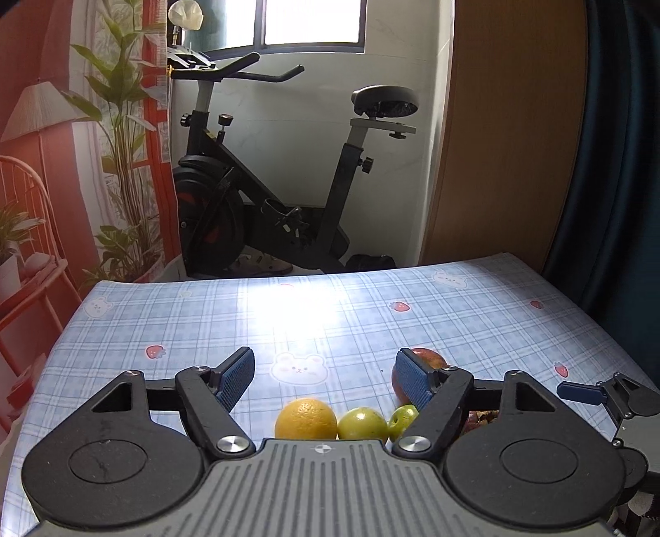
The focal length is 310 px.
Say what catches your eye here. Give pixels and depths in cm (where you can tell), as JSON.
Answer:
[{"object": "bright window", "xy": [313, 20]}, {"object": "brown wooden panel", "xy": [507, 136], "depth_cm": 48.3}]

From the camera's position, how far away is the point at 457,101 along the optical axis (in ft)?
1.586

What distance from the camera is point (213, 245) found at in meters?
1.228

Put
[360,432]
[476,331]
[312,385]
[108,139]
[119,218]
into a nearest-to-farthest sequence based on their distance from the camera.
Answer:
[360,432] → [312,385] → [476,331] → [108,139] → [119,218]

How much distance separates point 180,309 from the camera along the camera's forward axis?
40.9 centimetres

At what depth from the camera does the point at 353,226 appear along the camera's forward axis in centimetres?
128.9

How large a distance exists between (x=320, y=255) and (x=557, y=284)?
0.804 metres

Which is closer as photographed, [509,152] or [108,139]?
[509,152]

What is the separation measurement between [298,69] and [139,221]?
843 mm

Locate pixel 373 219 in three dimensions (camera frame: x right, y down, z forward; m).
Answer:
(0.179, -0.260, 1.250)

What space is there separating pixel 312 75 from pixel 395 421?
1.286m

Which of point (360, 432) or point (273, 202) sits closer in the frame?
point (360, 432)

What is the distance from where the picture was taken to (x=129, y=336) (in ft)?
1.147

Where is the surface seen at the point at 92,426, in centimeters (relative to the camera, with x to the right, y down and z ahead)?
(-5.8, 3.5, 5.2)

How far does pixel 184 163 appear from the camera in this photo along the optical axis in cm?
103.9

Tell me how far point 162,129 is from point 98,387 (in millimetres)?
879

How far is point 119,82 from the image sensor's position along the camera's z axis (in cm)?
57.4

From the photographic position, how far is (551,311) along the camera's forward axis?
424 mm
